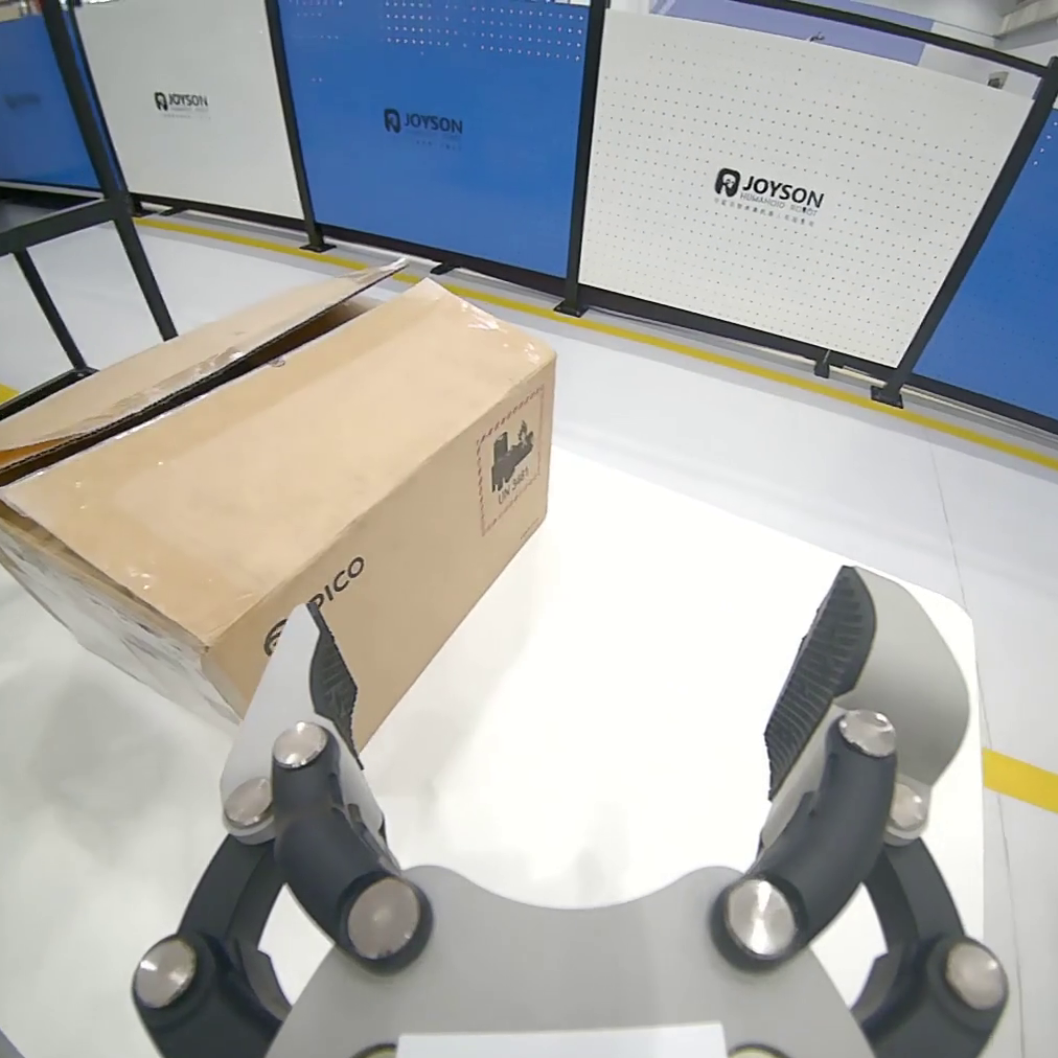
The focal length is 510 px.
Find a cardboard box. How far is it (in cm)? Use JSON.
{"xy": [339, 450], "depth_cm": 27.6}
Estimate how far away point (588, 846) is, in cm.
31.4
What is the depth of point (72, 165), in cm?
238.5
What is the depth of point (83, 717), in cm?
32.6
